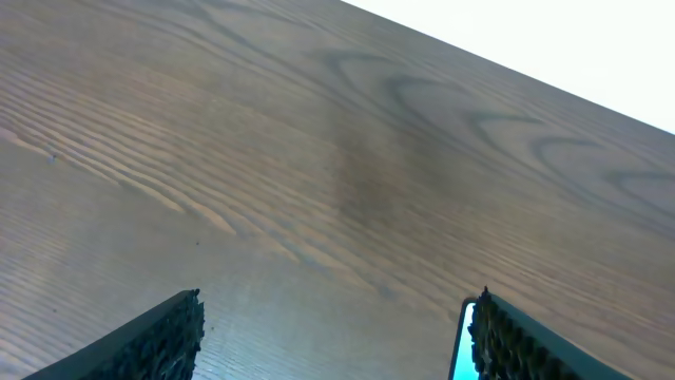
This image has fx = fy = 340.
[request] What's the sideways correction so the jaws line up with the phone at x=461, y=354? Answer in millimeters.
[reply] right 126
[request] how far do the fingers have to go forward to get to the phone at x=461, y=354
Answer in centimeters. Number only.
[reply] 17
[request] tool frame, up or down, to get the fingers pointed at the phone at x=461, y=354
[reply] down
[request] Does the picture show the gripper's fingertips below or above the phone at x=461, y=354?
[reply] above
